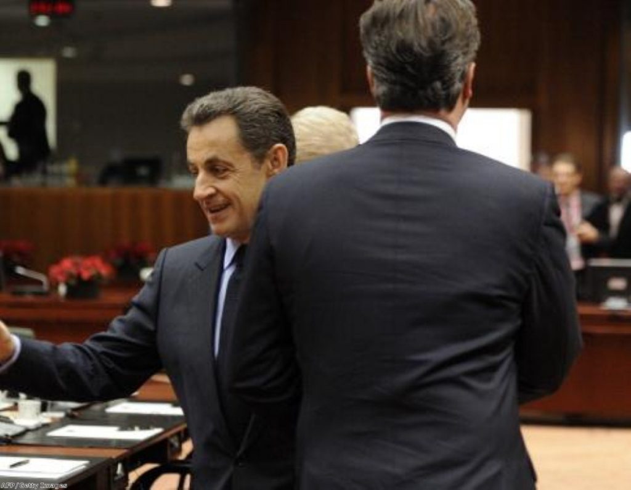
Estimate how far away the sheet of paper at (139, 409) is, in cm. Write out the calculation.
Edge pixels: (106, 407), (183, 411)
Actual size parallel to the image plane ≈ 24.8 cm
Size in the image = √((183 - 106)² + (411 - 407)²) = 77 px
Focal length ≈ 1380 px
Depth = focal length × actual size / size in the image = 1380 × 24.8 / 77 = 444.5 cm
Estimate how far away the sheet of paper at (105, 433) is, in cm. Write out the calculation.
Edge pixels: (51, 430), (156, 435)
Actual size parallel to the image plane ≈ 30.0 cm
Size in the image = √((156 - 51)² + (435 - 430)²) = 105 px
Depth = focal length × actual size / size in the image = 1380 × 30.0 / 105 = 394.3 cm
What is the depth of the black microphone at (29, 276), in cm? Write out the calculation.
Edge pixels: (13, 288), (50, 288)
Actual size parallel to the image plane ≈ 24.0 cm
Size in the image = 50 - 13 = 37 px
Depth = focal length × actual size / size in the image = 1380 × 24.0 / 37 = 895.1 cm
